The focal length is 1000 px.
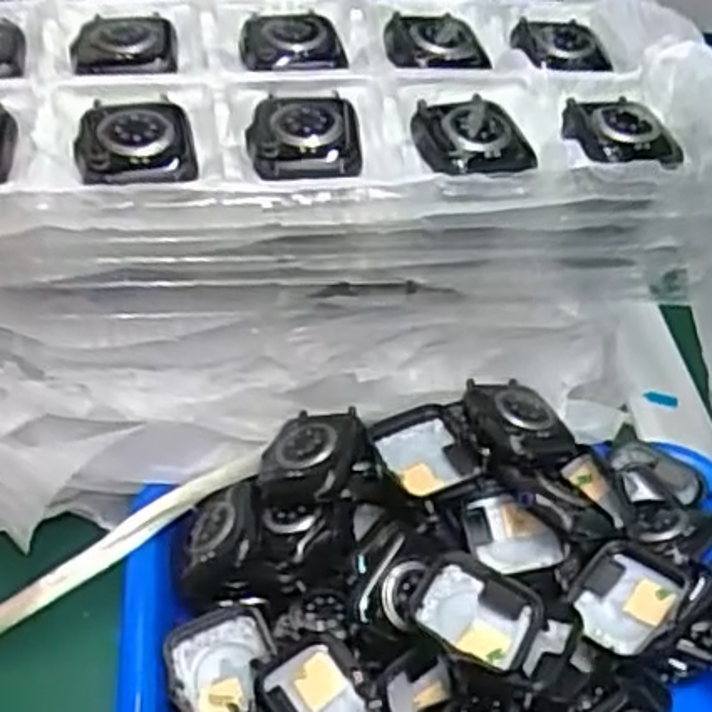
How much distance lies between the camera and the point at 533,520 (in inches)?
14.87

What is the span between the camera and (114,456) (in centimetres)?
38.9

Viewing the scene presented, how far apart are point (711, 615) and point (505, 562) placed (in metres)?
0.080

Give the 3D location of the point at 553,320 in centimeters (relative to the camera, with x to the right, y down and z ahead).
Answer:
(7.7, -1.4, 38.9)

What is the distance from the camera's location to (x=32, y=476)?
0.346 m

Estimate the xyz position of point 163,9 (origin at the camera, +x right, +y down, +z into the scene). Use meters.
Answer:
(-0.078, -0.140, 0.414)

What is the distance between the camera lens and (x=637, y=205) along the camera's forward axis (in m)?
0.359

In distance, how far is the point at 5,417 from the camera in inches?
14.55

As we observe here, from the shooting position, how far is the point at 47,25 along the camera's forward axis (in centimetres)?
39.8

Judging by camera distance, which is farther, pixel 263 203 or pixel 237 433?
pixel 237 433

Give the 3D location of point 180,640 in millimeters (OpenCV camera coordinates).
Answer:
(-62, 100, 349)

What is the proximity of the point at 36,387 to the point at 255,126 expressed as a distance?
4.92 inches

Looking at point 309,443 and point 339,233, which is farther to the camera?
point 309,443

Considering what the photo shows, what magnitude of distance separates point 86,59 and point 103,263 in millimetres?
100

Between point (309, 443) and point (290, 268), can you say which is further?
point (309, 443)

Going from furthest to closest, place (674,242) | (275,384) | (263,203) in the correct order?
(275,384) → (674,242) → (263,203)

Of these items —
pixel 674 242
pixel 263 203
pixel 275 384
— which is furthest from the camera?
pixel 275 384

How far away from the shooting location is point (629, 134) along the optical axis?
36.5 cm

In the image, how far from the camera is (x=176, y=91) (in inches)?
14.50

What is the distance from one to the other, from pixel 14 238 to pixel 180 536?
127mm

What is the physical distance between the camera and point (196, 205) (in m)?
0.321

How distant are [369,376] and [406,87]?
0.111 m

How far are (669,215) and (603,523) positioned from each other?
0.119 m
